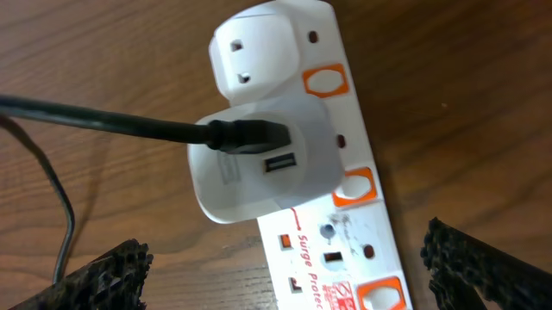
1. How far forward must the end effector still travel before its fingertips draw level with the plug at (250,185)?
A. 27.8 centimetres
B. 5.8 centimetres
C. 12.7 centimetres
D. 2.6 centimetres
D. 2.6 centimetres
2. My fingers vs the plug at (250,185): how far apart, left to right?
left by 0.9 centimetres
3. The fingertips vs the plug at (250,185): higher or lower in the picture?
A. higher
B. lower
B. lower
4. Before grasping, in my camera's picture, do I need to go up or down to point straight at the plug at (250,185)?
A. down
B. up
B. up
